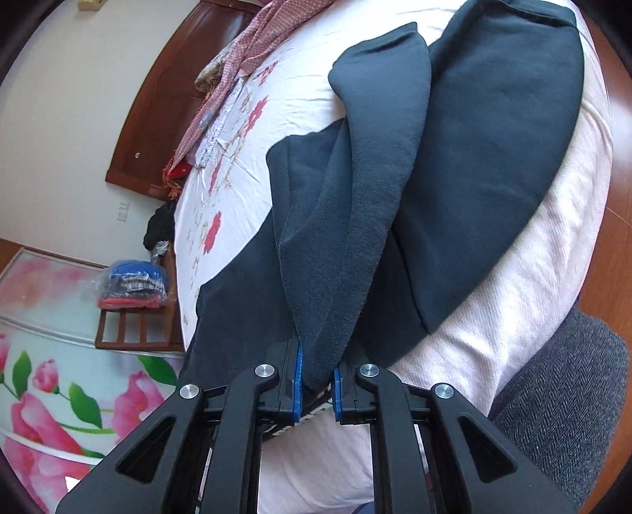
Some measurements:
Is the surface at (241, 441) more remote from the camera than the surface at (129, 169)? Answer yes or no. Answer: No
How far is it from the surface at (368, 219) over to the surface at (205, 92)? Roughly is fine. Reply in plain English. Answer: About 182 cm, straight-line.
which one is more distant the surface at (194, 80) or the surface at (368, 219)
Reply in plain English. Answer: The surface at (194, 80), by depth.
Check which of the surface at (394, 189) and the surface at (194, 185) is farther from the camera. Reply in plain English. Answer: I'd go with the surface at (194, 185).
